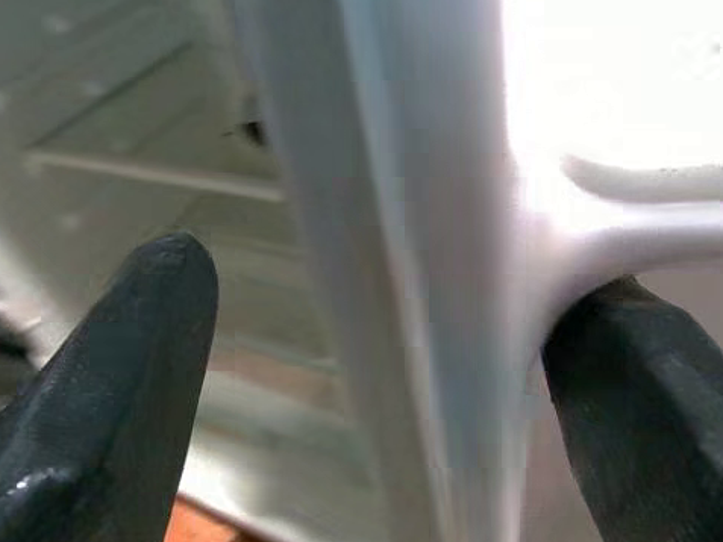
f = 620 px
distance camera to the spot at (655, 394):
7 cm
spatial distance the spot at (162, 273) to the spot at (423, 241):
4 cm
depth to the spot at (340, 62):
8 cm
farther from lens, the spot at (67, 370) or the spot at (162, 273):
the spot at (162, 273)
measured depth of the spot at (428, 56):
7 cm
